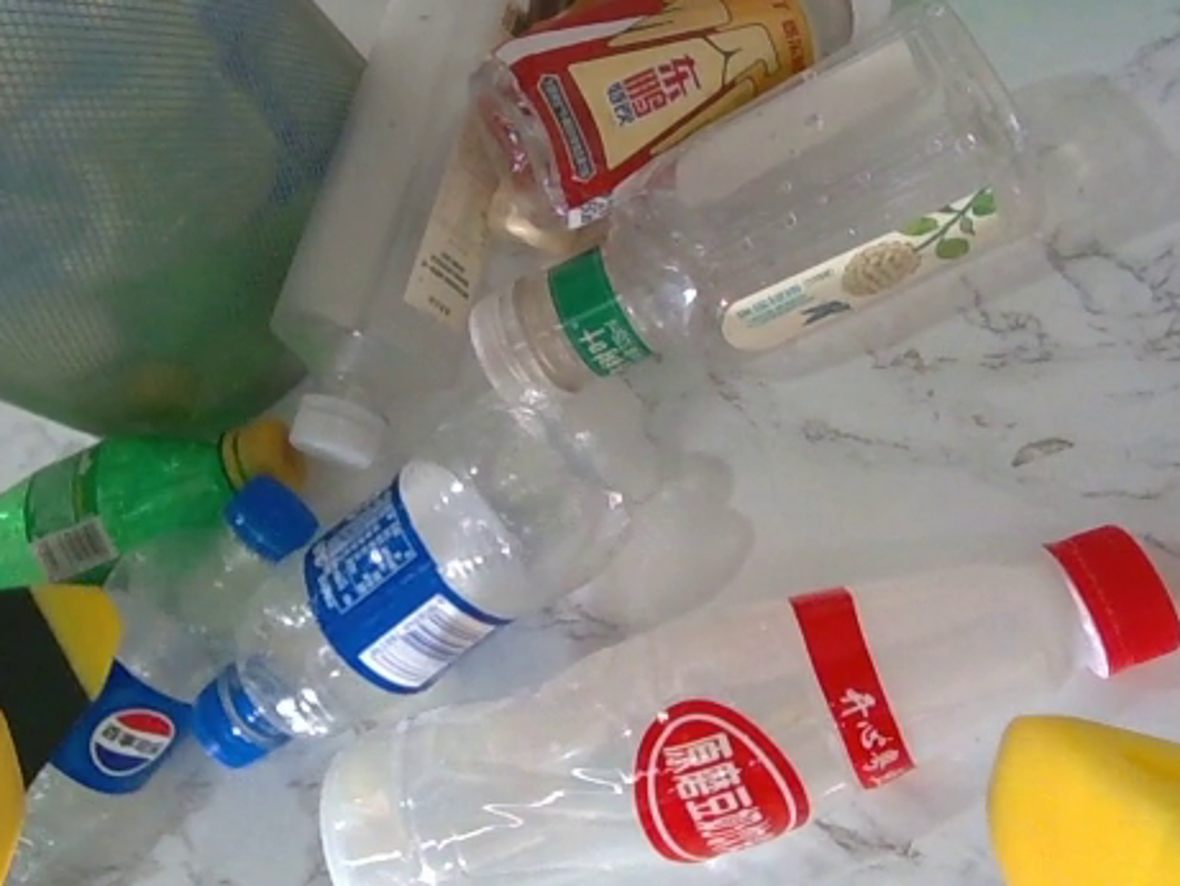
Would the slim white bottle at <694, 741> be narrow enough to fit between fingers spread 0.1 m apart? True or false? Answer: True
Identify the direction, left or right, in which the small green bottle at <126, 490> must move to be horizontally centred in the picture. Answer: Right
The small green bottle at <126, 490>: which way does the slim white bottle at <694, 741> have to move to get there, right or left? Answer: Left
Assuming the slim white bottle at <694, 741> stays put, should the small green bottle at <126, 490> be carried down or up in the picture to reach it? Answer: Down
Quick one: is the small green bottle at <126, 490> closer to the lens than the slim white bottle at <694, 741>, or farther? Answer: Farther
